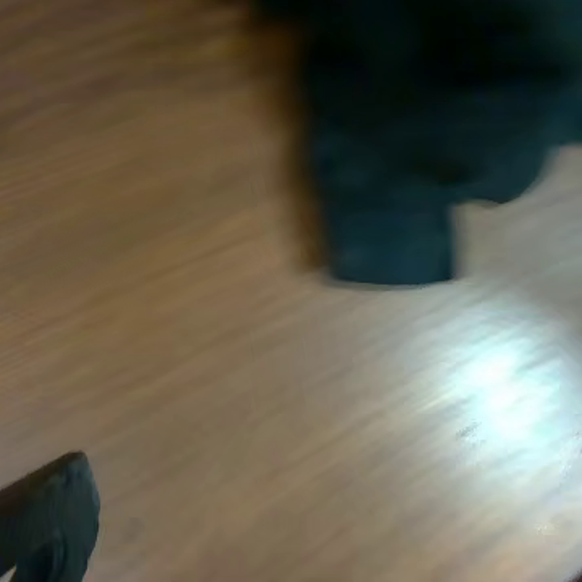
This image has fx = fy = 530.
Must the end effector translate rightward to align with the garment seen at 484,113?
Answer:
yep
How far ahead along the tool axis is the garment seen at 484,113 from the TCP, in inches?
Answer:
7.0 inches
